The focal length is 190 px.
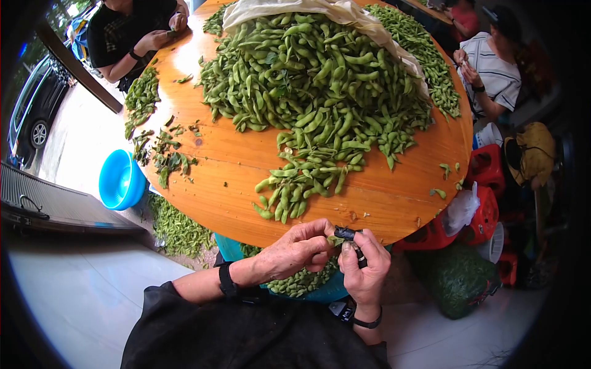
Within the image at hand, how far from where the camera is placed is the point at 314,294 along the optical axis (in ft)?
1.184

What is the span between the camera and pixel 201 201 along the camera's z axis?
32.1 centimetres

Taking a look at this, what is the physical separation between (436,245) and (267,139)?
0.898 metres

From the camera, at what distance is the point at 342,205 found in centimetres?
32.6

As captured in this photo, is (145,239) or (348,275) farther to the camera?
(145,239)

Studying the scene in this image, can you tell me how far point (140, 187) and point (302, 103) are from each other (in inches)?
46.06

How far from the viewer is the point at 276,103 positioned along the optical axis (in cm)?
32.6

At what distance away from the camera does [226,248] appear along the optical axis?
0.361 m

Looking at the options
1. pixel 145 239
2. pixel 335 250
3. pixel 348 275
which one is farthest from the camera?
pixel 145 239

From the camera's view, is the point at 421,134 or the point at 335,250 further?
the point at 421,134

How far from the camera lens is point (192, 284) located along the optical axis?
0.252m

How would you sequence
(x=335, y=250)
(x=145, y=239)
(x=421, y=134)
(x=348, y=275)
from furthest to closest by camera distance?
(x=145, y=239) → (x=421, y=134) → (x=335, y=250) → (x=348, y=275)

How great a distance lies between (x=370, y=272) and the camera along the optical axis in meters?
0.214

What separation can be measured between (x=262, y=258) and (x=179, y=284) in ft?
0.572

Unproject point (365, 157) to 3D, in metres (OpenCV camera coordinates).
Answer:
(0.155, -0.032, 0.341)

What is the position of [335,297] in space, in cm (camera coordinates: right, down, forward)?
(11.0, 27.1, 34.2)

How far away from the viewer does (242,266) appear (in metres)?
0.251

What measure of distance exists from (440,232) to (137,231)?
5.778ft

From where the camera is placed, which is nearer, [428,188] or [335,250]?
[335,250]

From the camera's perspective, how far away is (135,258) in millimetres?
874

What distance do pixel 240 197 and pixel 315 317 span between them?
0.253 m

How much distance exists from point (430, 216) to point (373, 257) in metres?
0.229

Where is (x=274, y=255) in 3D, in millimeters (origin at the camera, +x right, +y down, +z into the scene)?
(-15, 111, 240)
